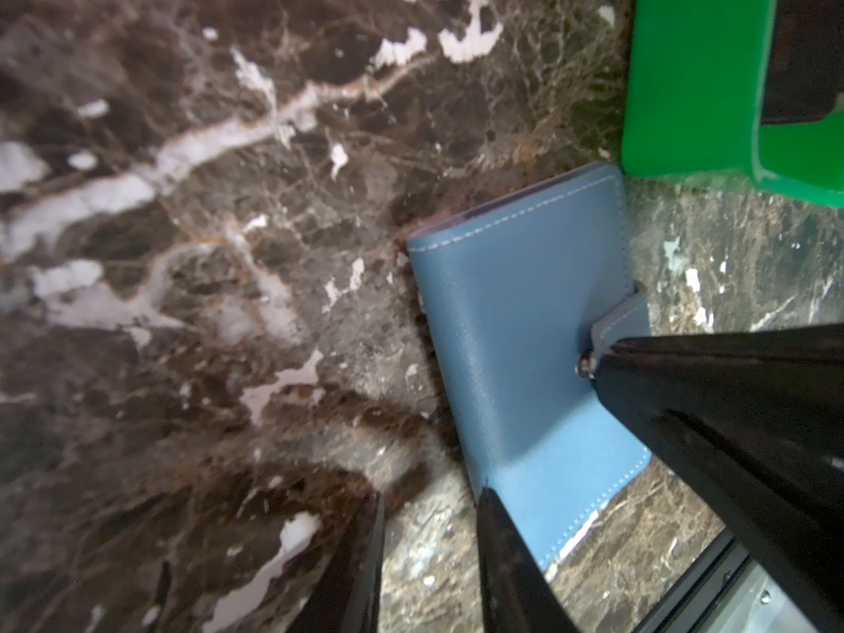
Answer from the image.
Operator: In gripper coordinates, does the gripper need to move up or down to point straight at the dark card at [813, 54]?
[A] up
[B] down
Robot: [A]
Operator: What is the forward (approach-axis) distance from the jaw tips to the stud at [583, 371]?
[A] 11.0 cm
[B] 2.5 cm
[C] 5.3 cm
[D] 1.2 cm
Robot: [B]
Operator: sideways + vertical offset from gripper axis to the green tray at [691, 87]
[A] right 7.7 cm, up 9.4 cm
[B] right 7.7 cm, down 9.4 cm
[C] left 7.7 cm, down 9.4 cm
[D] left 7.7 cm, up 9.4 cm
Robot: [A]
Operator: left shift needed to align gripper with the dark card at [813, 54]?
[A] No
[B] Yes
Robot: [A]
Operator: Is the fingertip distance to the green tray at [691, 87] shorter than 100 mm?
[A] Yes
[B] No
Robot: [B]
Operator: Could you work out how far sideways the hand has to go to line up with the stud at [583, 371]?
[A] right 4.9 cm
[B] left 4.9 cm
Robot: [A]
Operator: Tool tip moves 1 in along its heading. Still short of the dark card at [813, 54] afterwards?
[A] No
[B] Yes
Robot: [B]
